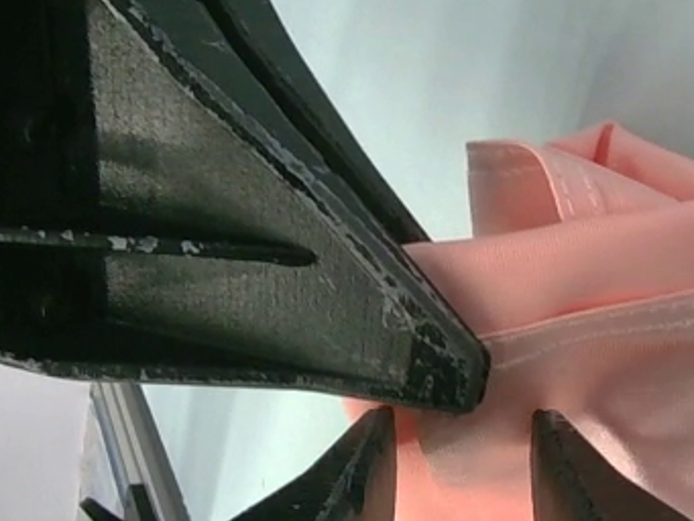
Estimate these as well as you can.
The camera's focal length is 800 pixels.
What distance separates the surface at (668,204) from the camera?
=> 13.4 centimetres.
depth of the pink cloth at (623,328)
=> 13.3 centimetres.
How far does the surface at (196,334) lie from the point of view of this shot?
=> 14.7 centimetres.
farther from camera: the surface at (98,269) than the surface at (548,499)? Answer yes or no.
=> Yes.
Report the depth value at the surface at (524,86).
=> 22.3 centimetres.
